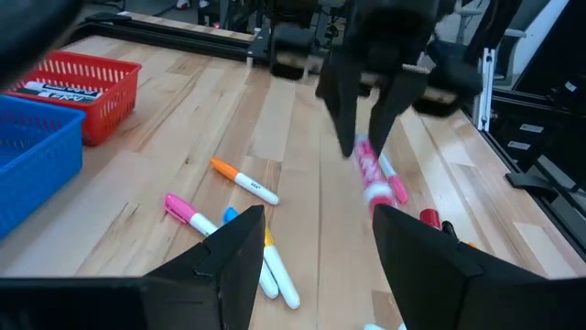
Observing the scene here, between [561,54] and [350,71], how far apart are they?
2.752 meters

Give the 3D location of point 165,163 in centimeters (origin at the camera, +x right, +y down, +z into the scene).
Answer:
(-13.7, -0.4, 31.1)

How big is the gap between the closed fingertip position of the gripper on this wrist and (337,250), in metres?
0.162

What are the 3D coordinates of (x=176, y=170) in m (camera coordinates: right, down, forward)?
(-0.123, 0.003, 0.307)

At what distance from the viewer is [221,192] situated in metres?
0.292

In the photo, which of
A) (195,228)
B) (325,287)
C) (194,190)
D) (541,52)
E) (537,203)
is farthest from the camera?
(541,52)

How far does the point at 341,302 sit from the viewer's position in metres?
0.222

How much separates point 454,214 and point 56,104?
411mm

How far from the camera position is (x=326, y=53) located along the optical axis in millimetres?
260

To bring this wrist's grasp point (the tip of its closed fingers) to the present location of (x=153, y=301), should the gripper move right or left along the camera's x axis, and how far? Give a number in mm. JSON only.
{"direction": "left", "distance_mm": 28}

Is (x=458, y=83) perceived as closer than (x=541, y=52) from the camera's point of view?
Yes

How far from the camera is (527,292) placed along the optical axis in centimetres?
4.5

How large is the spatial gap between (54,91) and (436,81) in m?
0.424

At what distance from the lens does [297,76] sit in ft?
0.956

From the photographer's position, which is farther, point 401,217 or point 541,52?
point 541,52

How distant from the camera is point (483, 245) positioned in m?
0.293

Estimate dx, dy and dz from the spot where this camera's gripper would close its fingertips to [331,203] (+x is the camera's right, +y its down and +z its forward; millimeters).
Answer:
(28, 17, 195)

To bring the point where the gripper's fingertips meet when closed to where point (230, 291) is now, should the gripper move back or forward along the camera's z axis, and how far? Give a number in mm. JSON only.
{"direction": "back", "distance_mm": 43}

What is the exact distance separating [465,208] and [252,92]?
34.1cm

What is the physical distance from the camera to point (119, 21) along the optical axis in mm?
590

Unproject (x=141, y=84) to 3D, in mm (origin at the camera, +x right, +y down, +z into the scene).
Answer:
(-228, -123, 439)

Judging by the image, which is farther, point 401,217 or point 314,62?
point 314,62

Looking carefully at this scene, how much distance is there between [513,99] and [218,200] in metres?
0.621

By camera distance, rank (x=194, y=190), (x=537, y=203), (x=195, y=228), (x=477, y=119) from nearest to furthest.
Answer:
(x=195, y=228), (x=194, y=190), (x=537, y=203), (x=477, y=119)

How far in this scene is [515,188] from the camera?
1.251 feet

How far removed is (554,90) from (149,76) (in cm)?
79.7

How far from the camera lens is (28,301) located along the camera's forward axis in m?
0.035
